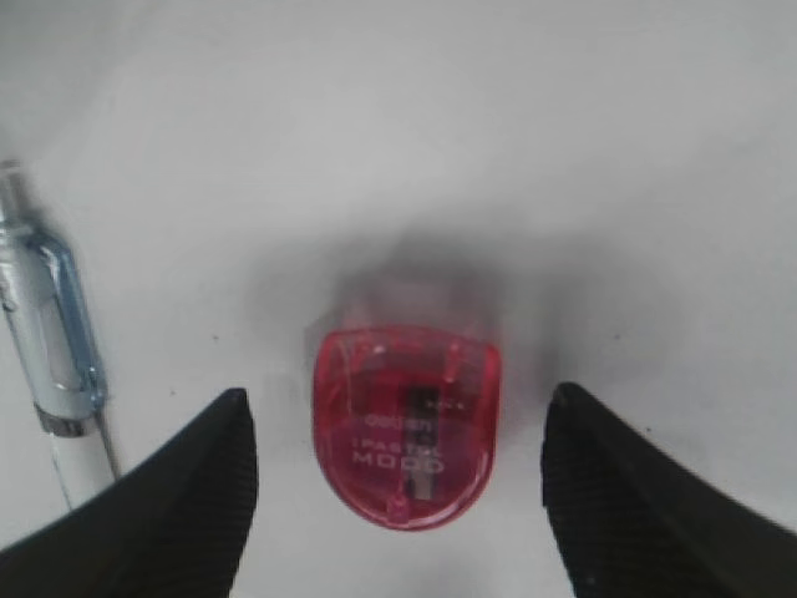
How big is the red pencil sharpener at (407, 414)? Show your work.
Actual span: about 4.1 cm
Opposite edges: (407, 327), (407, 530)
Apparent span = 530 - 327 = 203 px
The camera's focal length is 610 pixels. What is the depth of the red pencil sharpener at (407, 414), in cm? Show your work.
Depth = focal length * actual span / apparent span = 610 * 4.1 / 203 = 12.3 cm
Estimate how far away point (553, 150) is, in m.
0.113
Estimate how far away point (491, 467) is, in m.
0.120
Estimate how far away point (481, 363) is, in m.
0.120
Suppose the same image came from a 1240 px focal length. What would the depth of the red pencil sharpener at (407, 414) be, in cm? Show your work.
Depth = focal length * actual span / apparent span = 1240 * 4.1 / 203 = 25.0 cm
